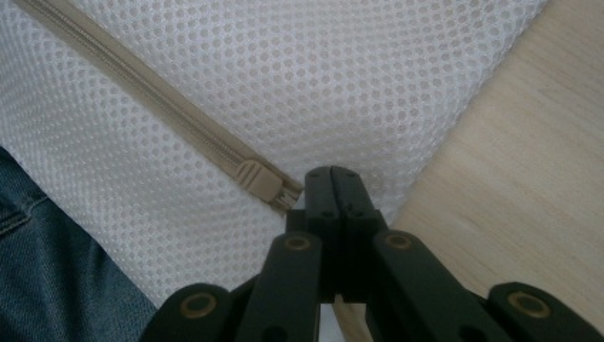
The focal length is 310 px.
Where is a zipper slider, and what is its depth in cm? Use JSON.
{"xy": [257, 178], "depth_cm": 9.9}
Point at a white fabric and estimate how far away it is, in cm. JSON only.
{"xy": [338, 81], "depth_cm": 9.8}
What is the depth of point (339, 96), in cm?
9.4
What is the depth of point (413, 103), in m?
0.10
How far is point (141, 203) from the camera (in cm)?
10.9
